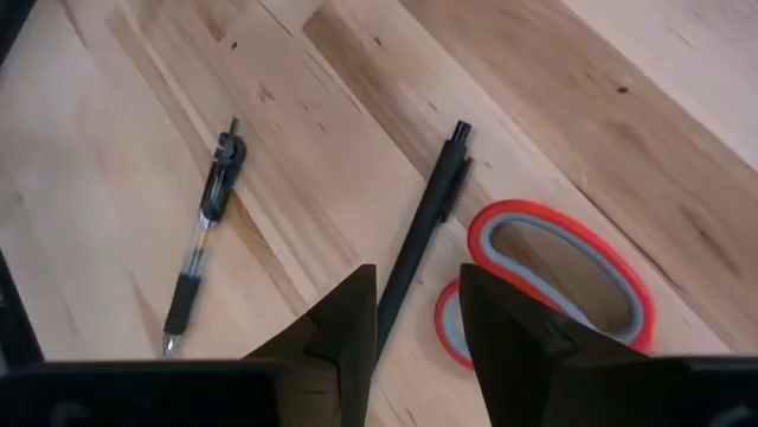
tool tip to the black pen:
5.8 centimeters
